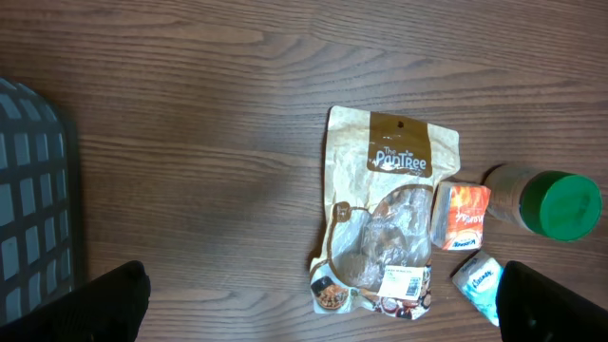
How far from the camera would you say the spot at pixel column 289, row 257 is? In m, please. 0.351m
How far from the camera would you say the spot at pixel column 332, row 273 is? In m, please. 0.334m
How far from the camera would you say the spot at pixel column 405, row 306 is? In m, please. 0.343m
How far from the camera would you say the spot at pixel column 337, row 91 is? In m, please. 0.332m
